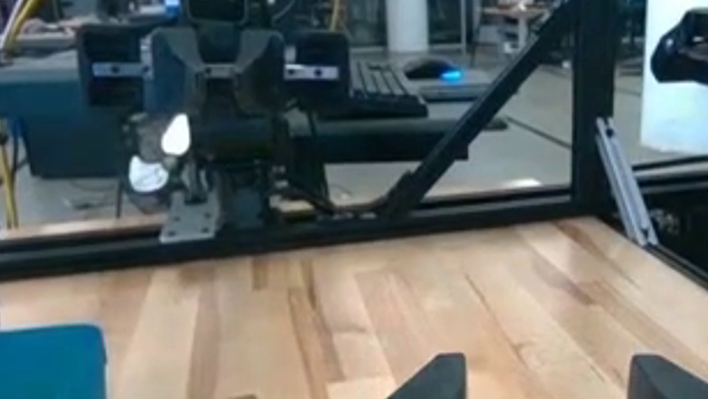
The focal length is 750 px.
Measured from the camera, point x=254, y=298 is 0.476m away.
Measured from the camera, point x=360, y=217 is 0.569m away.
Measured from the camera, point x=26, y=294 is 0.513m away.
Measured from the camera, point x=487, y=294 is 0.460m away.
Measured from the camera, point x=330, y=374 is 0.388m away.
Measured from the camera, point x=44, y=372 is 0.363m away.
